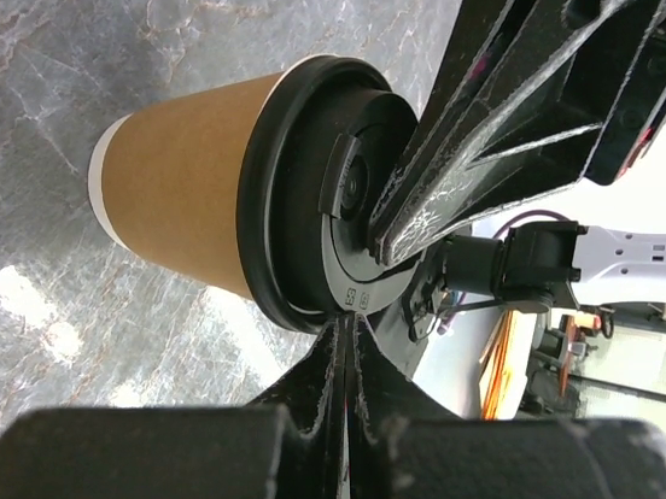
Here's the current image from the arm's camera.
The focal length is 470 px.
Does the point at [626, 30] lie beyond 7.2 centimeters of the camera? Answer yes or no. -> yes
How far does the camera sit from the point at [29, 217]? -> 0.165 meters
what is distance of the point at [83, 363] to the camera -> 0.187 meters
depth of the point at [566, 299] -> 0.434 meters
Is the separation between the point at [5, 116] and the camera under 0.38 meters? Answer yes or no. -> yes
